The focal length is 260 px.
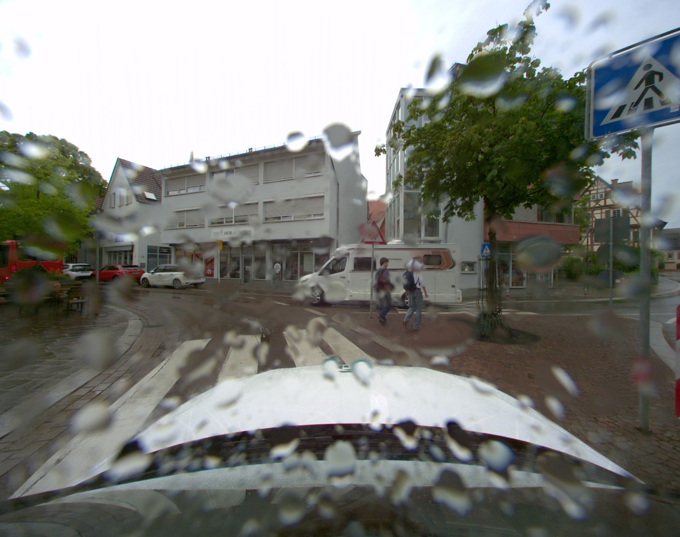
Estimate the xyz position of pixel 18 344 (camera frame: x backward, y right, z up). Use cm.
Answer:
(-488, -592, -139)

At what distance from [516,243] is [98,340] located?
20.3 metres

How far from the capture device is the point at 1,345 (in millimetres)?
4803

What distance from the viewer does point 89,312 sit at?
8.31 metres

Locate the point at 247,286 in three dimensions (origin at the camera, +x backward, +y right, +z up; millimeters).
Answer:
(-19094, -6807, -1296)

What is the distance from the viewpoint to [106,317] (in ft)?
25.6

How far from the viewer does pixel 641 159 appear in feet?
7.31

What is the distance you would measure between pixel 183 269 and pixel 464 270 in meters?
16.8

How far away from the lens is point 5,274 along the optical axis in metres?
16.9

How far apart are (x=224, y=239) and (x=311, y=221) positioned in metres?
7.23

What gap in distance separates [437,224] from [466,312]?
28.4 ft

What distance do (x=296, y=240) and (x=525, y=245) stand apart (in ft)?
49.8

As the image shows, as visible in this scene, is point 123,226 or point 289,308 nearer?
point 289,308

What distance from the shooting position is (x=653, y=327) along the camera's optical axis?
6368mm

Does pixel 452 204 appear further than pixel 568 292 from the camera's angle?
No

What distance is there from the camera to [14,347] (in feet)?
15.6

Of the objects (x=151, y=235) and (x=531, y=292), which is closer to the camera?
(x=531, y=292)

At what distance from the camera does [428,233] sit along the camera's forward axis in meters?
18.7

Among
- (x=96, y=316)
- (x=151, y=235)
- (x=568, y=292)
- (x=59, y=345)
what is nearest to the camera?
(x=59, y=345)

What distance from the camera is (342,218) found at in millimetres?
17715

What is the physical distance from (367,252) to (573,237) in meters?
15.4

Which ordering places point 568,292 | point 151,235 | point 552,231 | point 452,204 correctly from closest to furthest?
point 452,204 < point 552,231 < point 568,292 < point 151,235

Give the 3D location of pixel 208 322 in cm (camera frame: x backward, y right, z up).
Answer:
(-741, -375, -153)
